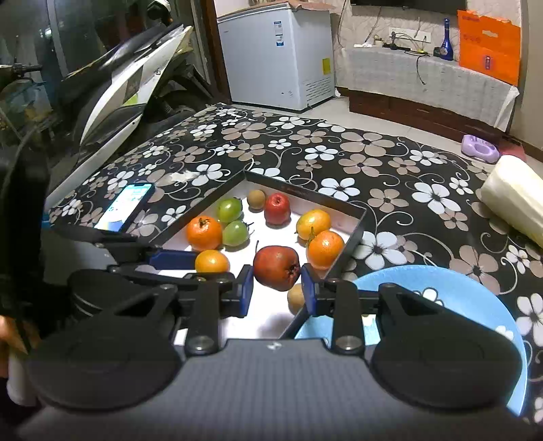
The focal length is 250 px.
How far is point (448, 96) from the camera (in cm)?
118.3
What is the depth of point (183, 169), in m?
0.45
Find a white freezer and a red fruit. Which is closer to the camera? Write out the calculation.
White freezer: pixel (276, 49), depth ≈ 159.2 cm
Red fruit: pixel (278, 206), depth ≈ 28.6 cm
Depths: 28.6 < 159.2
Closer: red fruit
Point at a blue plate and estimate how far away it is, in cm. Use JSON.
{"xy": [459, 293], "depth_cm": 17.3}
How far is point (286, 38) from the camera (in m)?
1.47
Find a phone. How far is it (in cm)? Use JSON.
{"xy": [123, 210], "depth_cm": 35.9}
